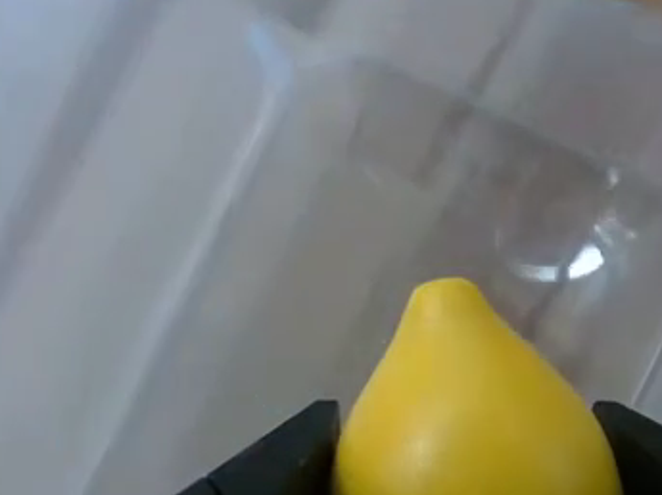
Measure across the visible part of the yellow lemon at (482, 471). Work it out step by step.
Physical size ≈ 3.9 cm
Endpoints: (334, 471), (614, 471)
Size in the image = 614 - 334 = 280 px
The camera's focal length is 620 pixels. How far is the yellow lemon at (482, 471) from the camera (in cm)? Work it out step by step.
Distance = focal length · physical size / size in the image = 620 · 3.9 / 280 = 8.6 cm
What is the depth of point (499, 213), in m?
0.16
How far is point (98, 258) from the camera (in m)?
0.17
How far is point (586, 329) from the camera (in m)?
0.16
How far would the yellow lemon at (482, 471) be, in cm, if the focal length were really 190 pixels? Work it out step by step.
Distance = focal length · physical size / size in the image = 190 · 3.9 / 280 = 2.6 cm
